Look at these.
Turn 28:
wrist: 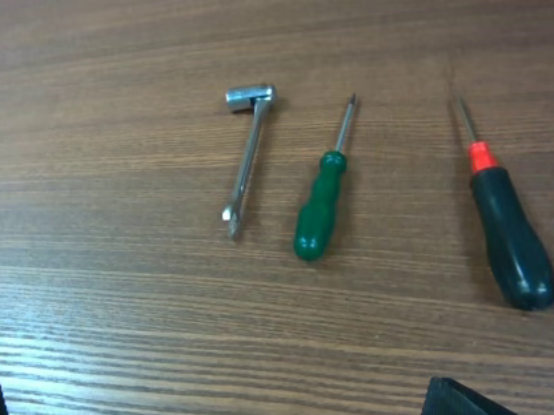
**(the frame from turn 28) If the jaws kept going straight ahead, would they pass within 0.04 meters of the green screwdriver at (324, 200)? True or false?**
false

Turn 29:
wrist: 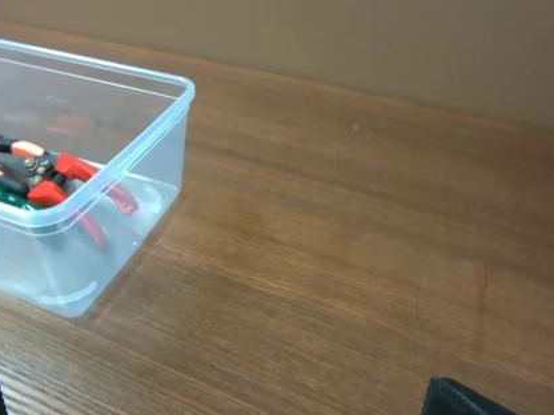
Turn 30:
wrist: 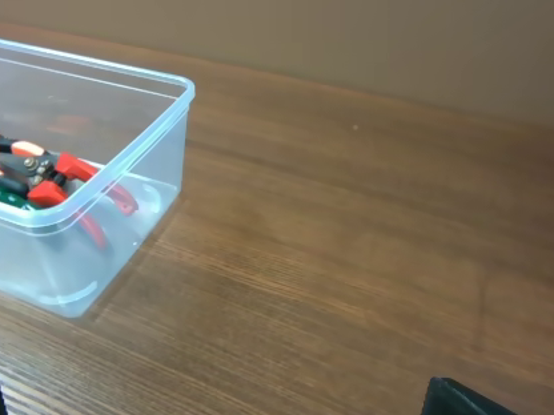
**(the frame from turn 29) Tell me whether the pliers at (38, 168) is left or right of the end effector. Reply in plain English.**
The lateral correction needed for the pliers at (38, 168) is to the left.

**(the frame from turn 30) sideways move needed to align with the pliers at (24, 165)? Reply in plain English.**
The lateral move that lines the hand up with the pliers at (24, 165) is 0.167 meters to the left.

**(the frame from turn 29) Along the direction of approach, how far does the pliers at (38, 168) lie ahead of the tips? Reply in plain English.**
The axial distance from the jaws to the pliers at (38, 168) is 0.294 meters.

